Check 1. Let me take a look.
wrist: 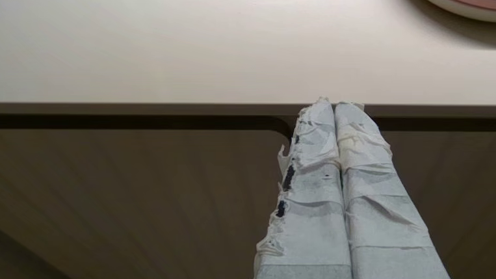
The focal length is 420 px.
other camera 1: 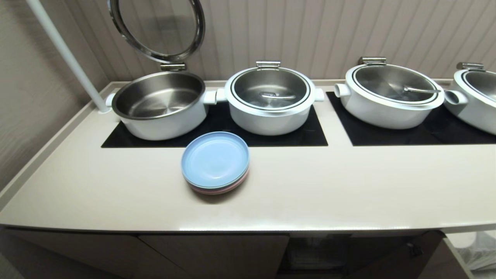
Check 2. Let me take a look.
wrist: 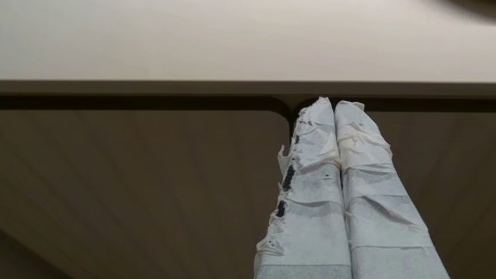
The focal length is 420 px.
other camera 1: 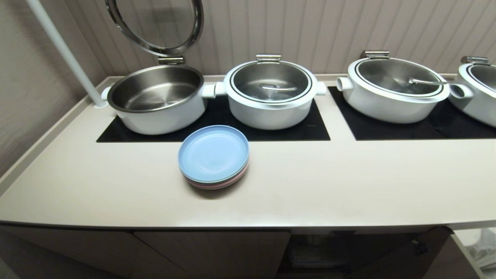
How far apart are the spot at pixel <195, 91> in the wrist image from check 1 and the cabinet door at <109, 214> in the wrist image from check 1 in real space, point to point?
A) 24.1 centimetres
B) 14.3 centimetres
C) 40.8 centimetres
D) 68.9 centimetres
A
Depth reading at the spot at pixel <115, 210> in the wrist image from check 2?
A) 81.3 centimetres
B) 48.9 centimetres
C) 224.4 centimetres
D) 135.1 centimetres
B
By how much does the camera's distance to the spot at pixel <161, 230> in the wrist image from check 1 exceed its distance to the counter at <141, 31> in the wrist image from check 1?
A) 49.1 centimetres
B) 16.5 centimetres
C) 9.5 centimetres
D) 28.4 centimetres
B
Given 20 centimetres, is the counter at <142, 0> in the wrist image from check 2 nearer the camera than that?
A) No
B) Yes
A
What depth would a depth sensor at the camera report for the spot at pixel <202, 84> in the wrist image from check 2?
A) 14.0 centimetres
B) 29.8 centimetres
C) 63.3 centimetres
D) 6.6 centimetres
B
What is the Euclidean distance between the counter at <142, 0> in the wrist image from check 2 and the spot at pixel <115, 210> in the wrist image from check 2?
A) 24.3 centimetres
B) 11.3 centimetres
A
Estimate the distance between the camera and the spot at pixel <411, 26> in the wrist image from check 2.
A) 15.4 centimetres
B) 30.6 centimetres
B
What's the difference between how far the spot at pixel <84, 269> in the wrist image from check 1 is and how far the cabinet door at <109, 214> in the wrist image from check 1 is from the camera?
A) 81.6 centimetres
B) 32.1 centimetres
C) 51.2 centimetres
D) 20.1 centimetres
D
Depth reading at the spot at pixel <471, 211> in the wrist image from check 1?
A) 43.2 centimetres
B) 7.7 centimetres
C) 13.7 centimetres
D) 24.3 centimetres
A
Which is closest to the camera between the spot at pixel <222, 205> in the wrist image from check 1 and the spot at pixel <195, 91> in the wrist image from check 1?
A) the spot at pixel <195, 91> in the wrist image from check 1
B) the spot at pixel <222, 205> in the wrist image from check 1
A
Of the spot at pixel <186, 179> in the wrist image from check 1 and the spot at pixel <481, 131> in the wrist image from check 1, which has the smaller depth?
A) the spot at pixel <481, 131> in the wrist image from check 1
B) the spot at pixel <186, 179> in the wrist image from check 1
A
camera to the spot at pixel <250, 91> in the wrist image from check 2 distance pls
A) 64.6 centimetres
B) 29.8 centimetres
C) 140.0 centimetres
B
